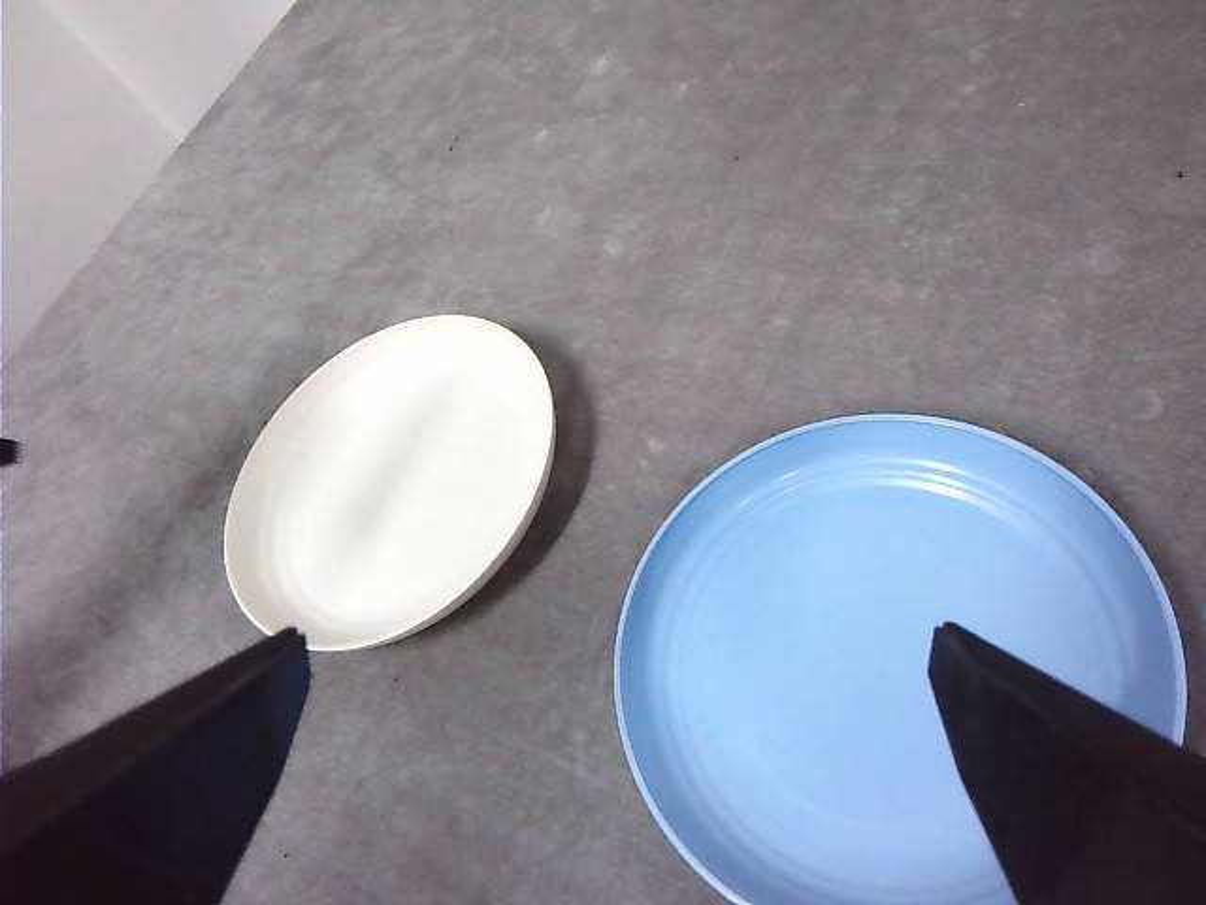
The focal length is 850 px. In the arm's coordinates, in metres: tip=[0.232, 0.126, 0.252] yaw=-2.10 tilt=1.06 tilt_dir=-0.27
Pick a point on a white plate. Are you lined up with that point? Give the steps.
White plate: pixel (391, 485)
Spot straight below the gripper: (892, 902)
Gap right in the image ≈ -0.224 m
Gap up in the image ≈ 0.209 m
Image right, in the arm's axes = (cos(yaw), sin(yaw)) = (cos(-2.10), sin(-2.10)) = (-0.505, -0.863)
Image up, in the arm's axes = (-sin(yaw), cos(yaw)) = (0.863, -0.505)
Move = gap right × image right + gap up × image up = -0.224 × (-0.505, -0.863) + 0.209 × (0.863, -0.505) = (0.293, 0.088) m
New position = tip + move = (0.232, 0.126) + (0.293, 0.088) = (0.525, 0.214) m
Length of the move = √(0.293² + 0.088²) = 0.306 m
Lined up (within 0.02 m)? 0.306 ≥ 0.02, so no
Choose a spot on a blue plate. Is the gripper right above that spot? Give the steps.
Blue plate: pixel (794, 589)
Spot straight below the gripper: (892, 902)
Gap right in the image ≈ -0.017 m
Gap up in the image ≈ 0.115 m
Image right, in the arm's axes = (cos(yaw), sin(yaw)) = (cos(-2.10), sin(-2.10)) = (-0.505, -0.863)
Image up, in the arm's axes = (-sin(yaw), cos(yaw)) = (0.863, -0.505)
Move = gap right × image right + gap up × image up = -0.017 × (-0.505, -0.863) + 0.115 × (0.863, -0.505) = (0.108, -0.043) m
New position = tip + move = (0.232, 0.126) + (0.108, -0.043) = (0.340, 0.083) m
Length of the move = √(0.108² + (-0.043)²) = 0.116 m
Lined up (within 0.02 m)? 0.116 ≥ 0.02, so no
